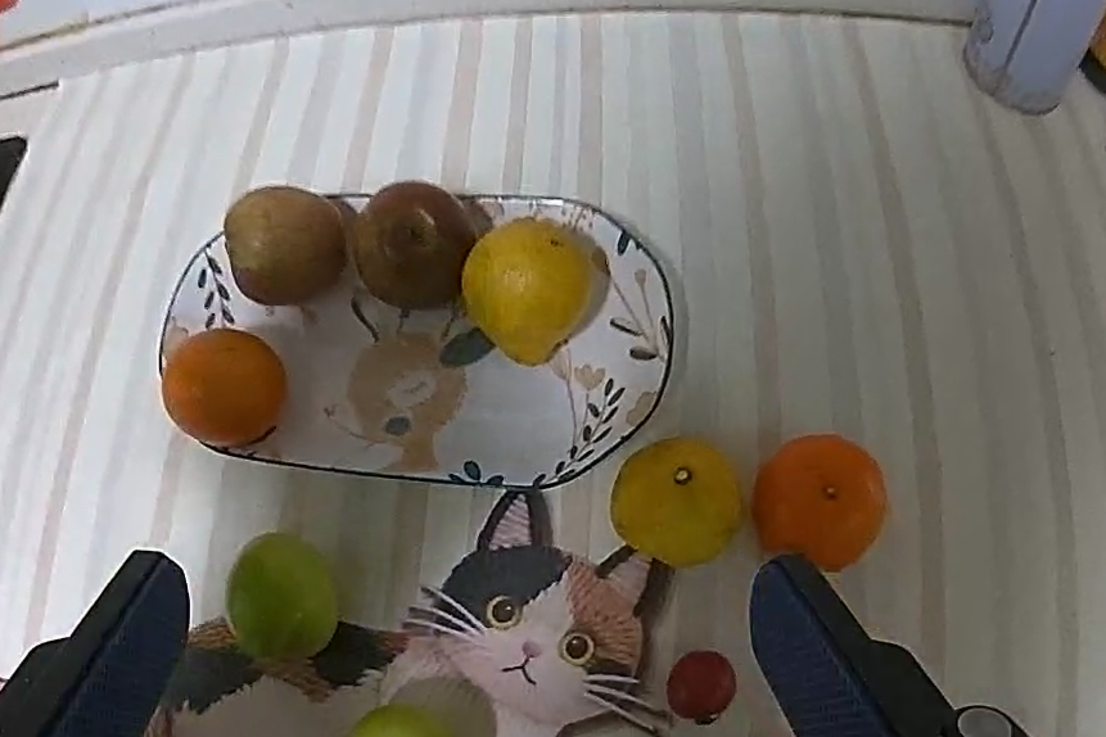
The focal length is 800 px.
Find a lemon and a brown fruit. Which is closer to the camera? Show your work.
Lemon: pixel (675, 507), depth ≈ 31.5 cm
Brown fruit: pixel (281, 235), depth ≈ 39.6 cm
Comparison: 31.5 < 39.6
Closer to the camera: lemon
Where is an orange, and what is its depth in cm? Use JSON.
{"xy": [817, 502], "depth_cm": 31.0}
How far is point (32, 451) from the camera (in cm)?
44.9
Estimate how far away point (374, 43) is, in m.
0.531
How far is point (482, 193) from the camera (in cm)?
46.1
